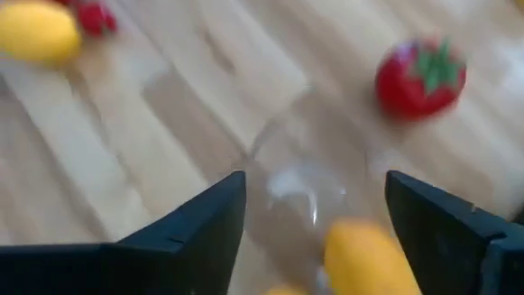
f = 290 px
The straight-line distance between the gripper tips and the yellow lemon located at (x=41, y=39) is 28.4 centimetres.
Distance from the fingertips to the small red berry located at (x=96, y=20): 28.1 centimetres.
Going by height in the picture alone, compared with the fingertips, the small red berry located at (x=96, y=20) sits higher.
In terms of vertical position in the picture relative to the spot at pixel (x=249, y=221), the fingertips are further up.
